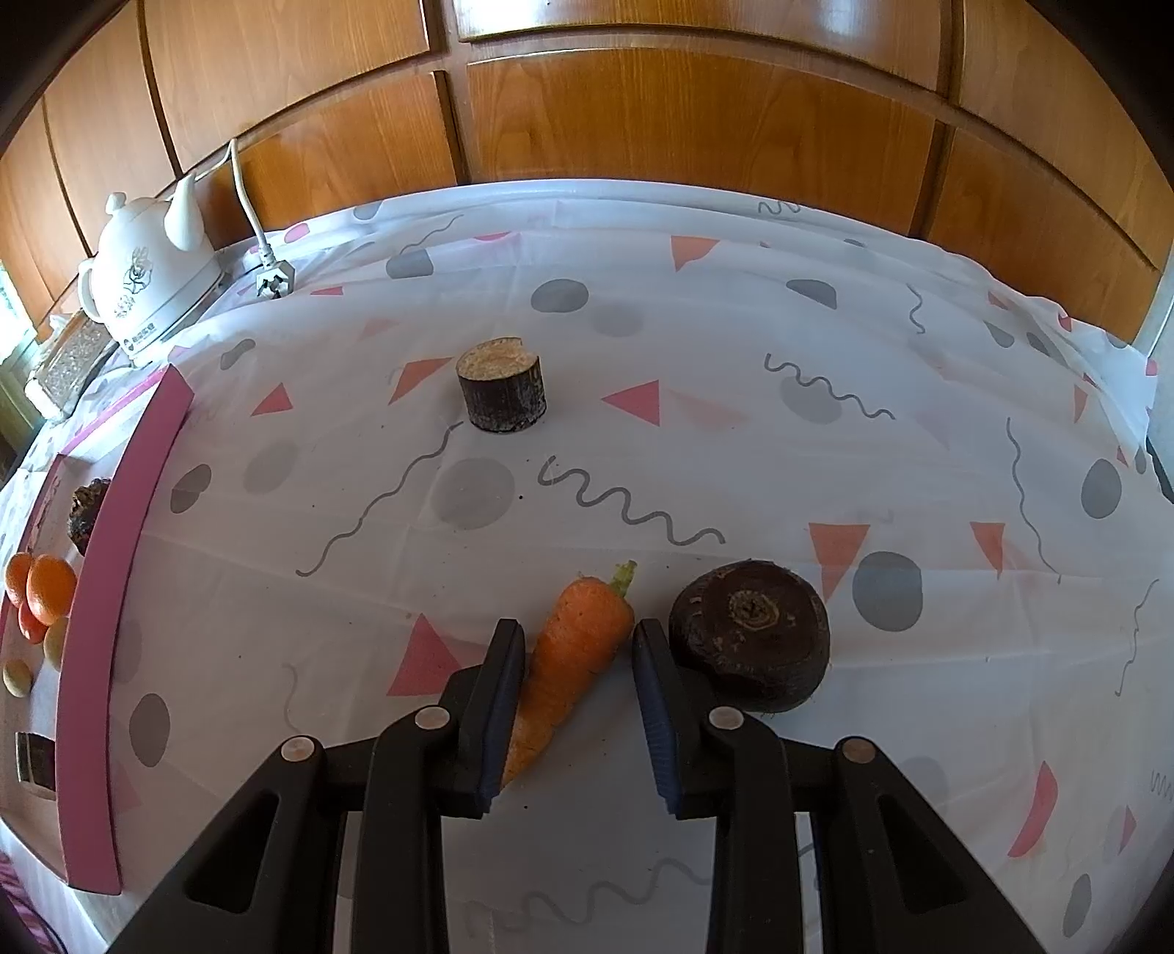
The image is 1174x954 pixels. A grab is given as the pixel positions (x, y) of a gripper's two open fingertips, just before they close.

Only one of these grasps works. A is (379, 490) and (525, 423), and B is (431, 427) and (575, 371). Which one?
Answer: B

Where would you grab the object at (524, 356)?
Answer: [[438, 405], [566, 375]]

